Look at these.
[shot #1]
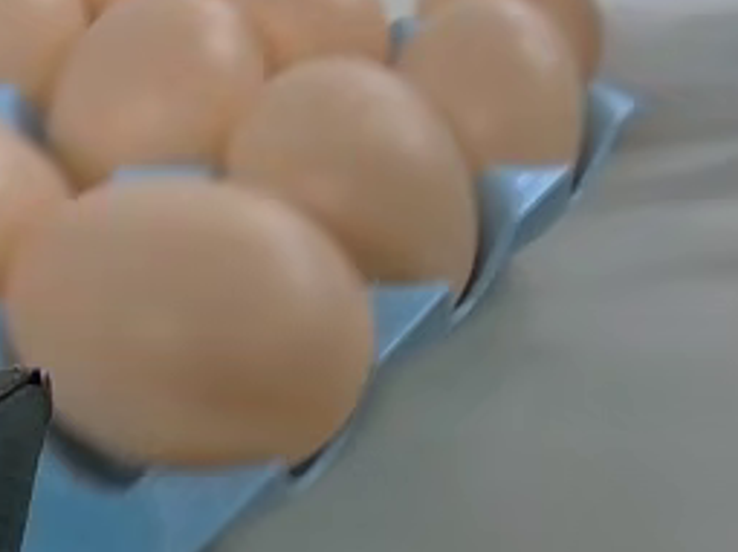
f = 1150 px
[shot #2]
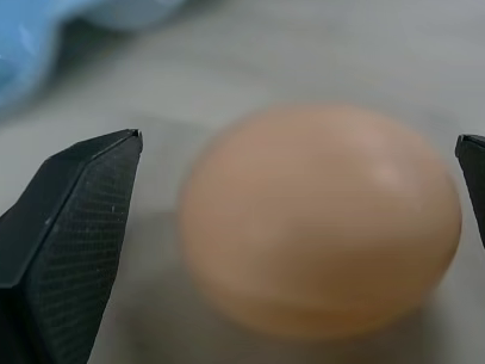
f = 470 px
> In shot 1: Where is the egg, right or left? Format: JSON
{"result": "left"}
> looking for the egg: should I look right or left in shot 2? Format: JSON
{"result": "right"}
